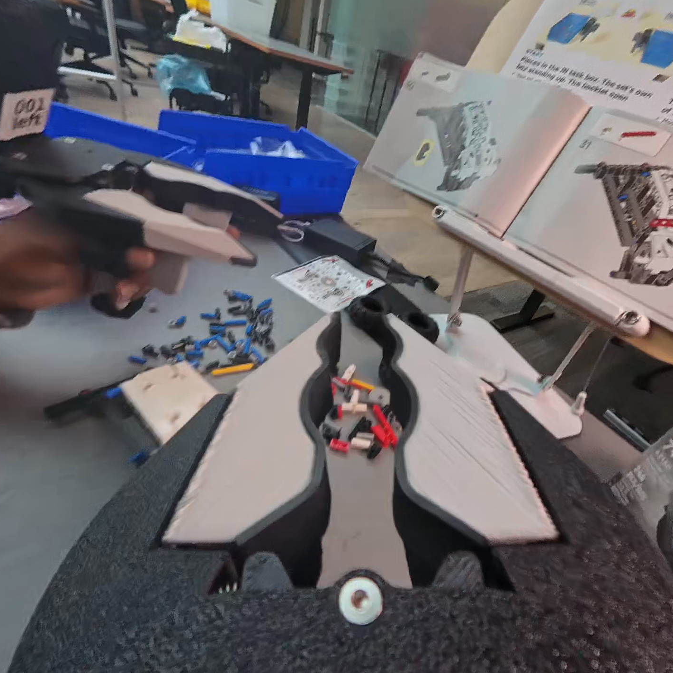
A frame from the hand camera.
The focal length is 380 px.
The camera sees the point at (421, 22) at a depth of 173.6 inches.
Relative to the camera, the point at (307, 98) sits at a depth of 127.6 inches.
From the viewpoint of this photo, the point at (93, 10) is 124.9 inches away.
